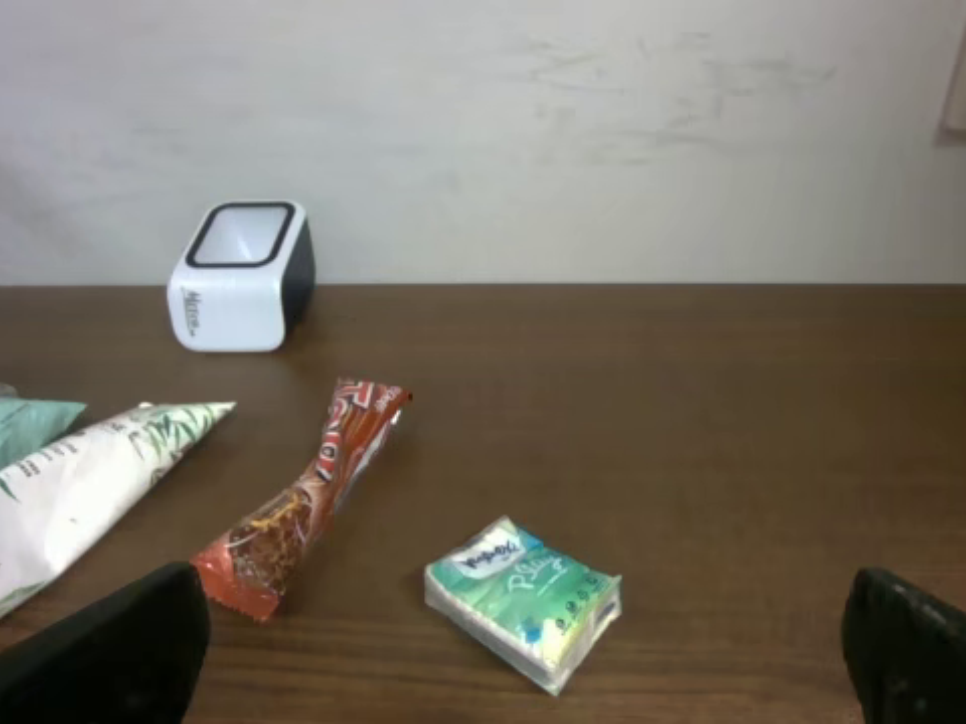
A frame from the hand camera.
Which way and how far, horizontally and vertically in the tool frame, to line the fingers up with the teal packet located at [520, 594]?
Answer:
left 0.1 cm, then down 13.3 cm
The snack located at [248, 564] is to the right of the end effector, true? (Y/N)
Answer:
N
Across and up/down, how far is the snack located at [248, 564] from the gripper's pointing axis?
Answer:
left 12.9 cm, then down 14.3 cm
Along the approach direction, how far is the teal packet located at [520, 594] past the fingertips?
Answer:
13.7 cm
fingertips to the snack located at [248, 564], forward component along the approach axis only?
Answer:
16.5 cm
